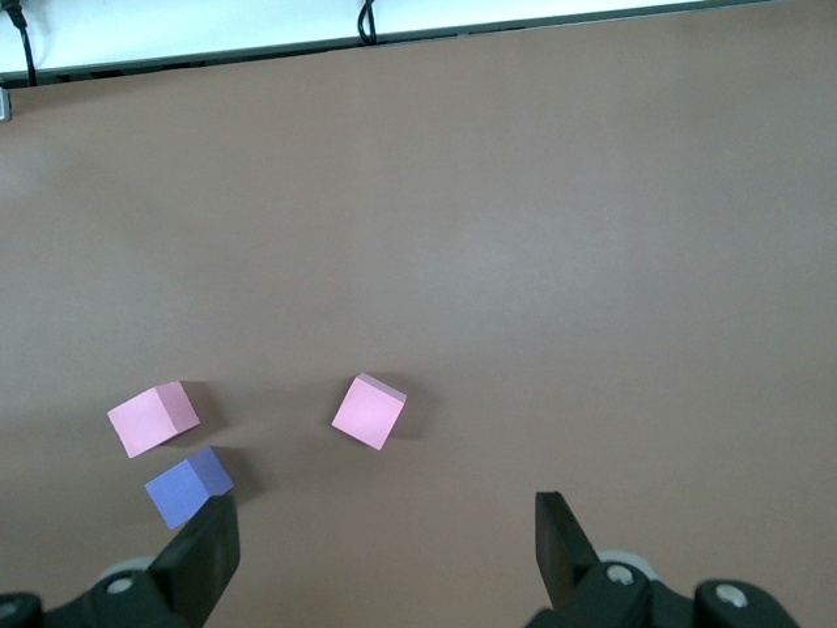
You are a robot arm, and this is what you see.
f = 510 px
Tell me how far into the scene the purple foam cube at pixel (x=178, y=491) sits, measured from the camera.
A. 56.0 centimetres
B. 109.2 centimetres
A
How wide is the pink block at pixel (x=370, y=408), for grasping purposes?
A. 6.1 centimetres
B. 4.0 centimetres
A
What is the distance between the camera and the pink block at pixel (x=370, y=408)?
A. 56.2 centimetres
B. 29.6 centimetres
A
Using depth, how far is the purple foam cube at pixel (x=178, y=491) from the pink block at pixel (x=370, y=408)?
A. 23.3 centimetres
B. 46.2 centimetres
A
